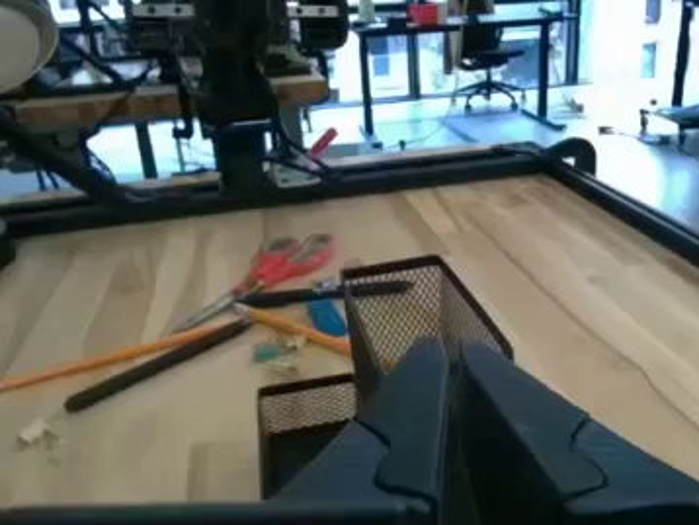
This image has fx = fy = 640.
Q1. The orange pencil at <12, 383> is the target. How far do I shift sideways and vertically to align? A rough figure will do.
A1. 272mm left / 172mm down

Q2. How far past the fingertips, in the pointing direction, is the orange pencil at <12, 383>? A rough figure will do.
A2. 270mm

